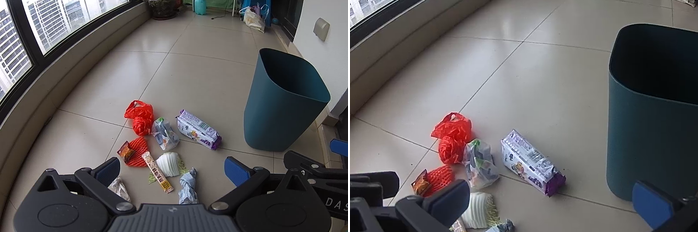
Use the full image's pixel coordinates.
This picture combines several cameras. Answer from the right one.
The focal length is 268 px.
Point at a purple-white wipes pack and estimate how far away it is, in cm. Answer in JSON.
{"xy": [532, 163], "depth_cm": 56.0}
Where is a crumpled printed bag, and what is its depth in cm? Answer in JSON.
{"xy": [481, 165], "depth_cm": 57.3}
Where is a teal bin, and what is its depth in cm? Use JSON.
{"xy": [676, 117], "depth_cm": 31.9}
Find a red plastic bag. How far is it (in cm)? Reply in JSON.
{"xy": [452, 140], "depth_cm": 62.0}
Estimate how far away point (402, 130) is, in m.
0.735
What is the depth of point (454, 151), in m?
0.610
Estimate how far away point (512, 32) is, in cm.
112.2
